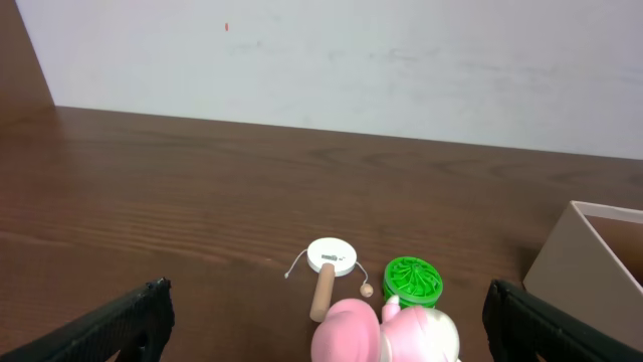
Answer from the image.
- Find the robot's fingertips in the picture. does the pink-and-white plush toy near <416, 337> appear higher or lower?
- lower
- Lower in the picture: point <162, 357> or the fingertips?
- point <162, 357>
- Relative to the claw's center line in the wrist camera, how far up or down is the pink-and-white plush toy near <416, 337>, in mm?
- down 122 millimetres
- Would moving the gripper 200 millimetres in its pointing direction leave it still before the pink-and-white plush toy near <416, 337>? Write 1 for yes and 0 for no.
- 0
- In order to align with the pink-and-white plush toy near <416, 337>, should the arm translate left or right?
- right
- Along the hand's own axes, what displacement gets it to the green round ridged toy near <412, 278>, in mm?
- right 79 millimetres, down 132 millimetres and forward 153 millimetres
